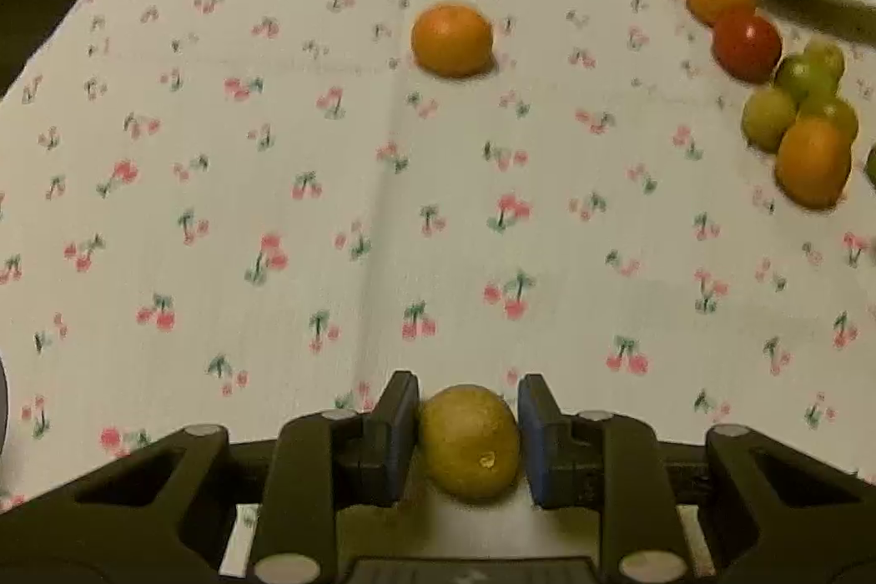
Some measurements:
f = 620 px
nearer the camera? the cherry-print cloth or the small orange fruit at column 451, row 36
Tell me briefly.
The cherry-print cloth is nearer.
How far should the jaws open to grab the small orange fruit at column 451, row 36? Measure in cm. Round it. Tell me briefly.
Approximately 4 centimetres.
